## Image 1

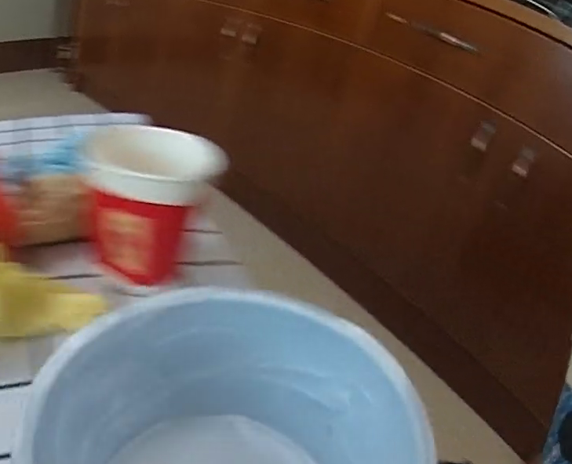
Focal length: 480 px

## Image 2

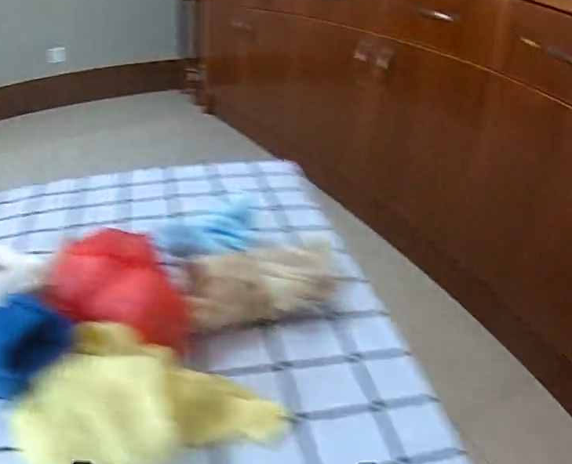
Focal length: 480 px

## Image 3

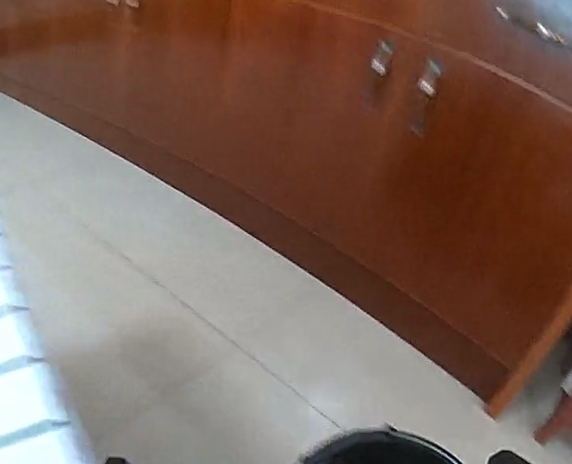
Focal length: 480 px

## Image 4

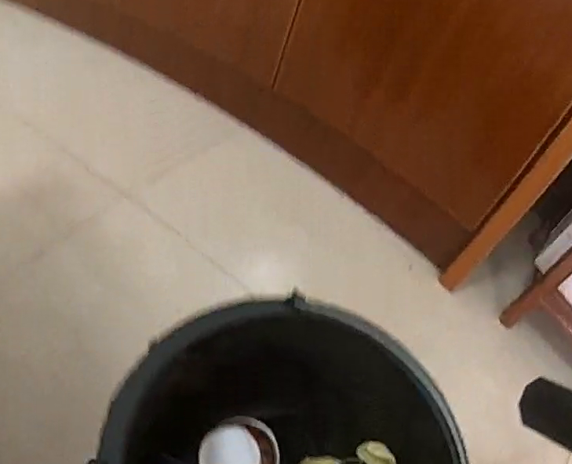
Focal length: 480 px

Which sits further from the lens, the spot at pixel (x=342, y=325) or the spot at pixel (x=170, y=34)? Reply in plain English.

Between the spot at pixel (x=170, y=34) and the spot at pixel (x=342, y=325), the one lying at greater depth is the spot at pixel (x=170, y=34).

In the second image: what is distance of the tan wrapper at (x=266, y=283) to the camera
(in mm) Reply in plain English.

The tan wrapper at (x=266, y=283) is at a depth of 284 millimeters.

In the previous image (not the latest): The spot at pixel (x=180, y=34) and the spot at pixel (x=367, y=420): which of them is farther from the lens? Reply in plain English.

Out of the spot at pixel (x=180, y=34) and the spot at pixel (x=367, y=420), the one further from the camera is the spot at pixel (x=180, y=34).

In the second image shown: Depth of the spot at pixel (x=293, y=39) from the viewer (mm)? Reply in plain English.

The camera sees the spot at pixel (x=293, y=39) at a depth of 1524 millimeters.

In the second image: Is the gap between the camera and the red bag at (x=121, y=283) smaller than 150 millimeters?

no

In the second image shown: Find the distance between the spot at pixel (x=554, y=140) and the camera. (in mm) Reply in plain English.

Along the camera's viewing axis, the spot at pixel (x=554, y=140) is 823 millimeters out.

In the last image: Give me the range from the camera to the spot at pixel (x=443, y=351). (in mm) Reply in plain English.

The spot at pixel (x=443, y=351) appears at a camera distance of 661 millimeters.

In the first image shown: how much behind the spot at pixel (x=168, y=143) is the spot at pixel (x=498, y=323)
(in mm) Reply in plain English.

The depth gap between the spot at pixel (x=168, y=143) and the farther spot at pixel (x=498, y=323) is 600 millimeters.

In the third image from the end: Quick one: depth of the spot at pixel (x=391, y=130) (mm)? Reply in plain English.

The camera is separated from the spot at pixel (x=391, y=130) by 1237 millimeters.

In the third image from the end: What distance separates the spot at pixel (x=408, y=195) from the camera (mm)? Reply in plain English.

Seen from the camera, the spot at pixel (x=408, y=195) lies at a depth of 1224 millimeters.

